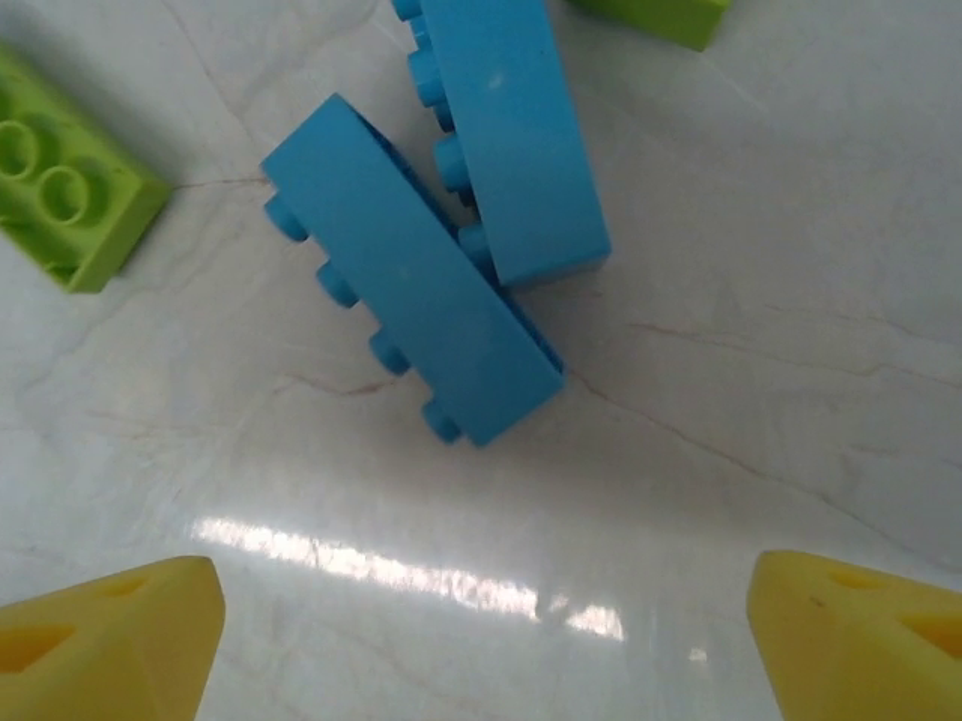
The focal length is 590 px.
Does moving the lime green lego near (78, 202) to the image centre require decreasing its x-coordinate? no
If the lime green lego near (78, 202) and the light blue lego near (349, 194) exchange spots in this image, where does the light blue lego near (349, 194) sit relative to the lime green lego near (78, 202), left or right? left
